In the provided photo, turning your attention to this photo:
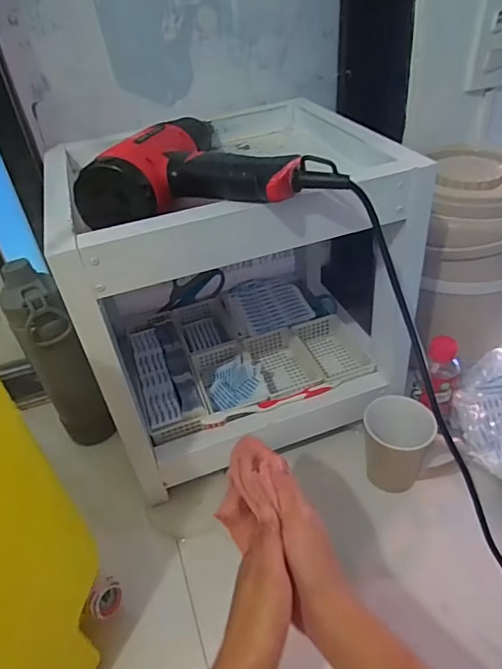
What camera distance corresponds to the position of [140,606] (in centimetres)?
52.3

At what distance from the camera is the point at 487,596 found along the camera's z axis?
1.687ft

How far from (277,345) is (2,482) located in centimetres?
44.7

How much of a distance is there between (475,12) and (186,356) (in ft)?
1.934

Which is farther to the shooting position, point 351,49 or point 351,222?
point 351,49

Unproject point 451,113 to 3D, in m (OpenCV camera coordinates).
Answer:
(0.292, -0.321, 0.700)

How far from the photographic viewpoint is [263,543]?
0.345 m

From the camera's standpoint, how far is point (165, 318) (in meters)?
0.751

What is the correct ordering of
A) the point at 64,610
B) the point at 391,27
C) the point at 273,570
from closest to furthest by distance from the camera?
the point at 273,570
the point at 64,610
the point at 391,27

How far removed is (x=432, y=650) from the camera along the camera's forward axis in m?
0.478

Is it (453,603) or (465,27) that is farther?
(465,27)

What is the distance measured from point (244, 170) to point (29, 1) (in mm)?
361

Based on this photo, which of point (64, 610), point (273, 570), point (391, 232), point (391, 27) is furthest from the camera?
point (391, 27)

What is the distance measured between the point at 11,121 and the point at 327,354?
1.637 ft

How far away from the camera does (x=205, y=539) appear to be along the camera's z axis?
0.564 metres

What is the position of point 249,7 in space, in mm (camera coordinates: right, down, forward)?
(-2, -416, 612)

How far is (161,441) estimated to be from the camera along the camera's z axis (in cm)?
58.8

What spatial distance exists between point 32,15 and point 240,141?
27.5 cm

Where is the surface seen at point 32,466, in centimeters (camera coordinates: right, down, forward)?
(-16.2, 9.8, 35.8)

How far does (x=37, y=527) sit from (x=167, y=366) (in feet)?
1.060

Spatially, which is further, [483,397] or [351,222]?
[483,397]

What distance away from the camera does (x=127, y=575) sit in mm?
547

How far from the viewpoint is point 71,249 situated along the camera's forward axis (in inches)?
15.13
